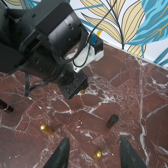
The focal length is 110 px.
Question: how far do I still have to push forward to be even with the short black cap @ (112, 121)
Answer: About 15.0 centimeters along the axis.

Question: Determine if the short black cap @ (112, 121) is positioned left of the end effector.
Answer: no

